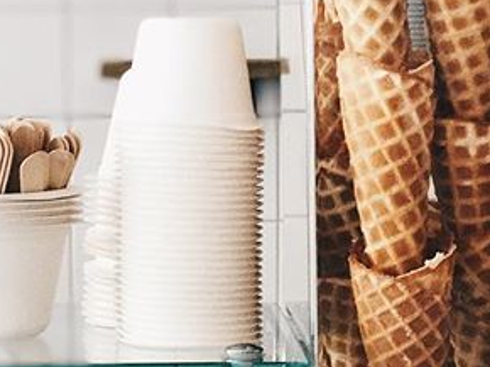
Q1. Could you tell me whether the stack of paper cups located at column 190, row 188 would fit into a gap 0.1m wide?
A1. Yes.

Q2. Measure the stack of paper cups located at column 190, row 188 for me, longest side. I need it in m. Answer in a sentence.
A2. It measures roughly 0.17m.

